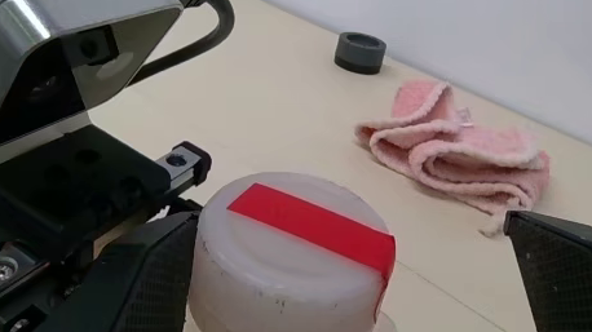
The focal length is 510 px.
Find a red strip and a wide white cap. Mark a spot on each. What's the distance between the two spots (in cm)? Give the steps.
Red strip: pixel (306, 221), depth ≈ 10.8 cm
Wide white cap: pixel (287, 308), depth ≈ 9.2 cm
Offset in the image plane ≈ 1.5 cm
Depth offset = 10.8 - 9.2 = 1.6 cm
Total distance = √(offset in the image plane² + depth offset²) = √(1.5² + 1.6²) = 2.2 cm
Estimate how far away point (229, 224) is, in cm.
10.4
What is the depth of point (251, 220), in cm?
10.6
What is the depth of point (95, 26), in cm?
9.4
